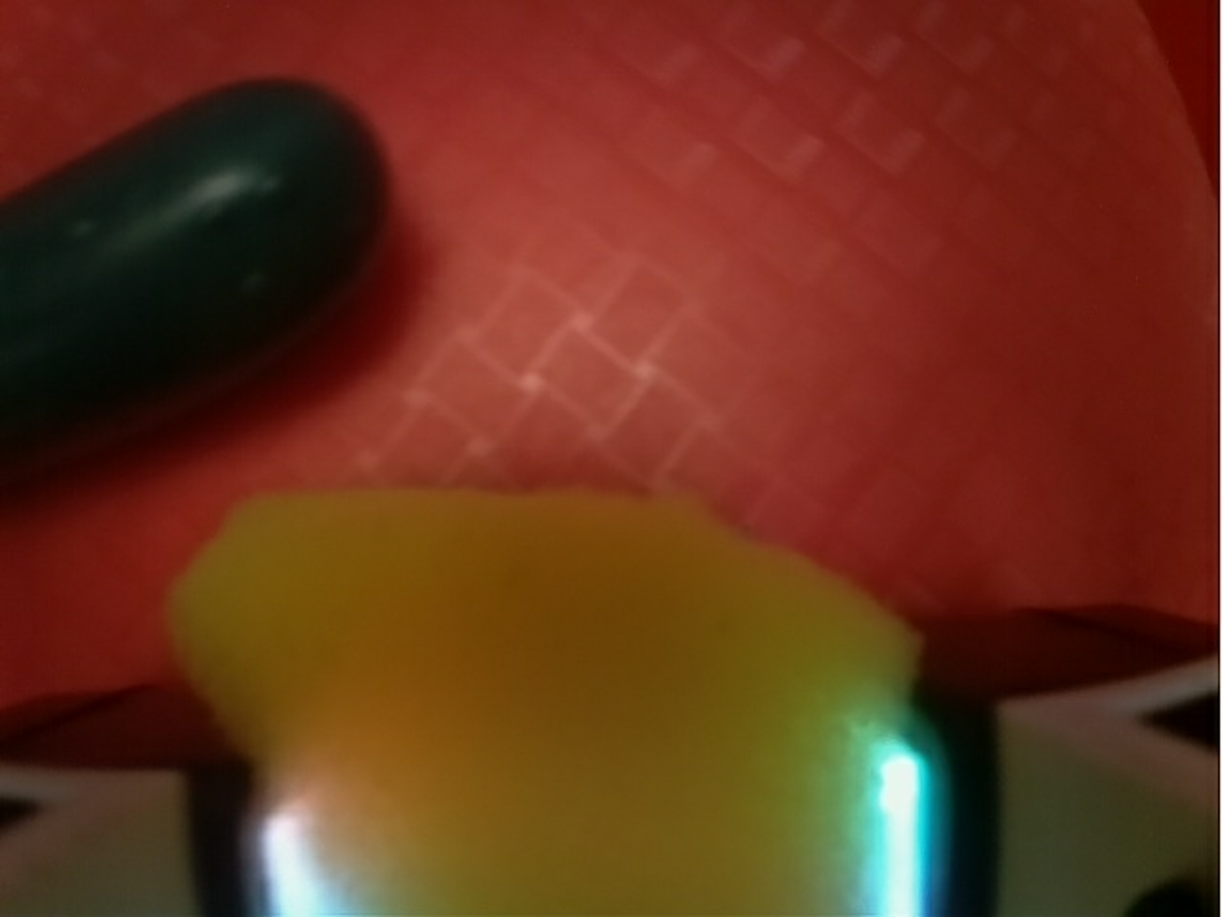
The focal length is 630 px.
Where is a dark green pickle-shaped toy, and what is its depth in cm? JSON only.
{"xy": [161, 258], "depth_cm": 4.3}
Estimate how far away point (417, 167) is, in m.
0.062
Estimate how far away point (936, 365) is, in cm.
6.7
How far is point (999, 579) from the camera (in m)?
0.067
